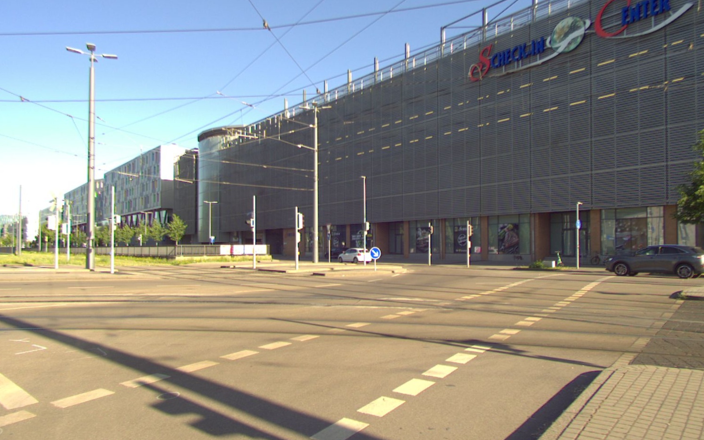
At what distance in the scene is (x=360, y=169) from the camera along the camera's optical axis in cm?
6215

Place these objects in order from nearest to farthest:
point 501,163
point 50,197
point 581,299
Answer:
point 581,299
point 50,197
point 501,163

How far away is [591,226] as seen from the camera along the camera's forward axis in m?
40.6

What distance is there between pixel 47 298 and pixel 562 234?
42269 millimetres

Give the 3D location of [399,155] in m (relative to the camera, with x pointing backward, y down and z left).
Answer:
(-57.04, -7.48, -5.65)

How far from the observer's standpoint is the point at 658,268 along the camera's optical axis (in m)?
24.0

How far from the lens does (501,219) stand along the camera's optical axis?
47245mm

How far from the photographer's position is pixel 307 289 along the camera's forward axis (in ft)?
52.7

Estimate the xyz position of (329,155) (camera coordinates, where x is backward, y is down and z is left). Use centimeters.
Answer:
(-7404, -982, 355)

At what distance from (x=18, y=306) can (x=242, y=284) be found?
8.17 m

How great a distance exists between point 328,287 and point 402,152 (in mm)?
41652

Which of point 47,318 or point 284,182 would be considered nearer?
point 47,318

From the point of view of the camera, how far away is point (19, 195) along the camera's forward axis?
197ft

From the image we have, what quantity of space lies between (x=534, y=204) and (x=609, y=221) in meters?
6.47

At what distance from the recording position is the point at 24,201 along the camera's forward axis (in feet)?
198

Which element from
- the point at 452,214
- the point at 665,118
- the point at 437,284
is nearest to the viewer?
the point at 437,284

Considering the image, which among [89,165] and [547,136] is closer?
[89,165]

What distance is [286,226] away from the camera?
7498cm

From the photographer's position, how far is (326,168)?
222 feet

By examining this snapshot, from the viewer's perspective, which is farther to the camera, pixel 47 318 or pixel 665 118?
pixel 665 118

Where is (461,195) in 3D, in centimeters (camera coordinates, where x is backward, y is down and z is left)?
(-5023, -247, -1146)

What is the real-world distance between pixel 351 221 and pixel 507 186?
75.4 ft

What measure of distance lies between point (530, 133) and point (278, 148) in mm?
45630
